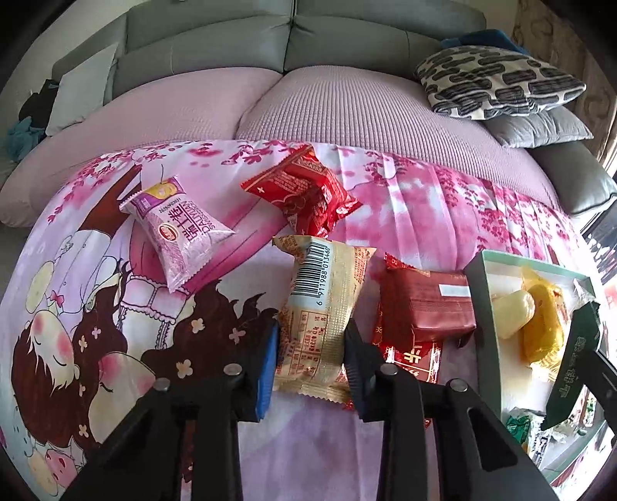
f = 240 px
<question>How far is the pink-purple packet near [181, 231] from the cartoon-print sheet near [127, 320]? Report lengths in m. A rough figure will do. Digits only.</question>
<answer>0.08</answer>
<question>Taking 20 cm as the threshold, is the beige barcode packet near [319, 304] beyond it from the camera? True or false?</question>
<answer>false</answer>
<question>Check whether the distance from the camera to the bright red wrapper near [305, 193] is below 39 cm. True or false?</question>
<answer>true</answer>
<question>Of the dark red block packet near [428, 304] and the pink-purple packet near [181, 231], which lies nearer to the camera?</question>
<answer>dark red block packet</answer>
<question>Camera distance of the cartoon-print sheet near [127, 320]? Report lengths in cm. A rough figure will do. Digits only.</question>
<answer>14</answer>
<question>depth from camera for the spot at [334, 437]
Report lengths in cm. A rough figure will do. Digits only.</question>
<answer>11</answer>
